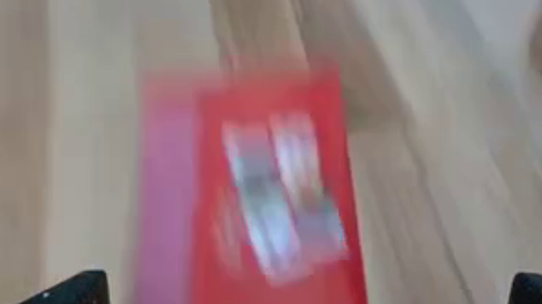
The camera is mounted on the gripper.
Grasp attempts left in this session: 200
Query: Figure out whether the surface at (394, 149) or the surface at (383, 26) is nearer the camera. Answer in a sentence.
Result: The surface at (383, 26) and the surface at (394, 149) differ in depth, and the closer of them is the surface at (394, 149).
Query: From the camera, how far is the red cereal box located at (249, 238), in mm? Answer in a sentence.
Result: Measured from the camera, the red cereal box located at (249, 238) is 98 mm away.
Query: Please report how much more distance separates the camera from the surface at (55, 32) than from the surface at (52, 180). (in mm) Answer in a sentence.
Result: In this image, the surface at (55, 32) is behind the surface at (52, 180) by roughly 67 mm.
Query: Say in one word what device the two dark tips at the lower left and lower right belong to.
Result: Gripper
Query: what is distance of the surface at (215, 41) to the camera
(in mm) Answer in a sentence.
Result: From the viewpoint of this photo, the surface at (215, 41) is 326 mm away.
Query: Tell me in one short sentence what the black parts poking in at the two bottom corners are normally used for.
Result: They are used to grasp and hold objects.
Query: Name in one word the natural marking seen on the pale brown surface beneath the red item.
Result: Grain
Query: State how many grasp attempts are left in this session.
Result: 200 grasp attempts
